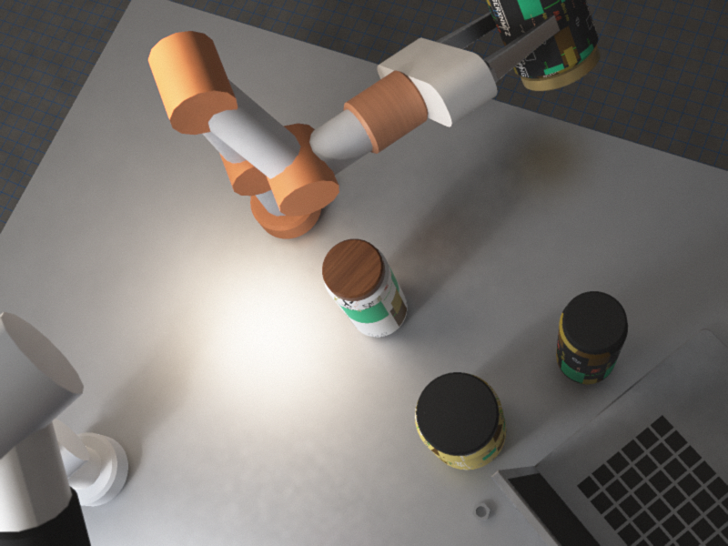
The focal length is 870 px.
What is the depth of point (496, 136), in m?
1.006
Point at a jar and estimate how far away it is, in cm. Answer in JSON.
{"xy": [591, 337], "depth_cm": 76.7}
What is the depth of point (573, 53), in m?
0.838
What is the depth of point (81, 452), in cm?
87.0
